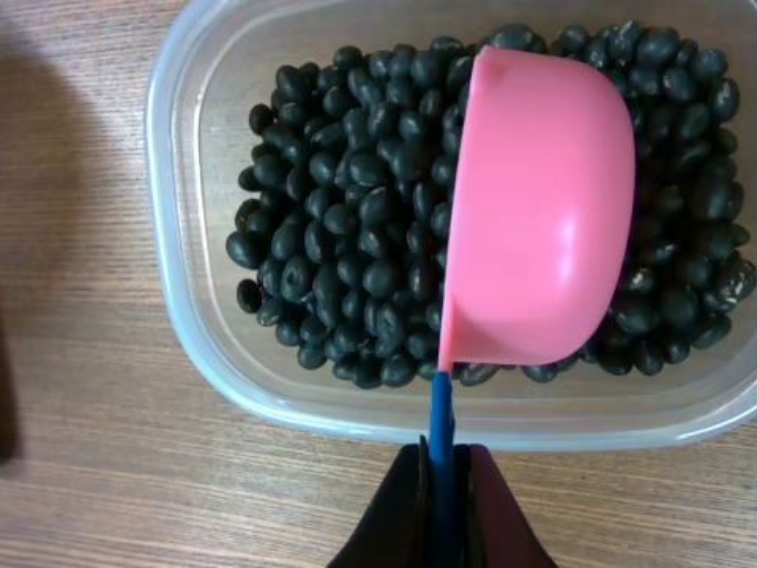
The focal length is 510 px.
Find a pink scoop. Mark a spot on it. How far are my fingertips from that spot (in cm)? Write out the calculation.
Where the fingertips would meet: at (444, 470), depth ≈ 9.5 cm
Pink scoop: at (543, 186), depth ≈ 9.9 cm
Ahead = object depth - fingertip depth = 9.9 - 9.5 = 0.4 cm
Right of the fingertips ≈ 1.9 cm
Down from the fingertips ≈ -5.3 cm
Straight-line distance = sqrt(ahead^2 + right^2 + down^2) = sqrt(0.4^2 + 1.9^2 + (-5.3)^2) = 5.6 cm
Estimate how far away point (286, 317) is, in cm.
14.4
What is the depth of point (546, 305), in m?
0.103
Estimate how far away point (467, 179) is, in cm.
10.0
